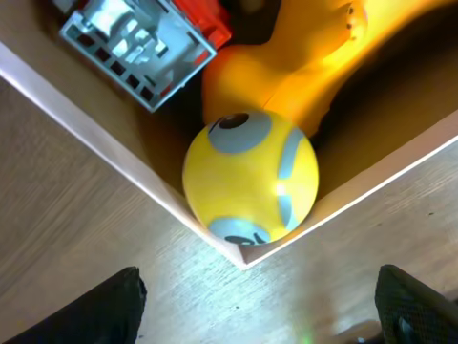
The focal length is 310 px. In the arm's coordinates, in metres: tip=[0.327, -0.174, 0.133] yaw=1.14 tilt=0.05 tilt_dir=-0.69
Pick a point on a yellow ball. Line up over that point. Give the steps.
Yellow ball: at (252, 168)
Spot straight below the gripper: (261, 226)
Offset right in the image ≈ -0.003 m
Offset up in the image ≈ 0.022 m
Image right, in the arm's axes = (cos(yaw), sin(yaw)) = (cos(1.14), sin(1.14)) = (0.418, 0.909)
Image up, in the arm's axes = (-sin(yaw), cos(yaw)) = (-0.909, 0.418)
Move = offset right · image right + offset up · image up = -0.003 · (0.418, 0.909) + 0.022 · (-0.909, 0.418) = (-0.021, 0.006) m
Goal = tip + move = (0.327, -0.174) + (-0.021, 0.006) = (0.306, -0.168) m
Length of the move = √((-0.021)² + 0.006²) = 0.022 m
Lined up before the move (within 0.02 m)? 0.022 ≥ 0.02, so no
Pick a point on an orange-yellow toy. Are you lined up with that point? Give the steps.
Orange-yellow toy: at (281, 76)
Spot straight below the gripper: (261, 226)
Offset right in the image ≈ 0.008 m
Offset up in the image ≈ 0.045 m
Image right, in the arm's axes = (cos(yaw), sin(yaw)) = (cos(1.14), sin(1.14)) = (0.418, 0.909)
Image up, in the arm's axes = (-sin(yaw), cos(yaw)) = (-0.909, 0.418)
Move = offset right · image right + offset up · image up = 0.008 · (0.418, 0.909) + 0.045 · (-0.909, 0.418) = (-0.038, 0.026) m
Goal = tip + move = (0.327, -0.174) + (-0.038, 0.026) = (0.289, -0.148) m
Length of the move = √((-0.038)² + 0.026²) = 0.046 m
Lined up (within 0.02 m)? 0.046 ≥ 0.02, so no
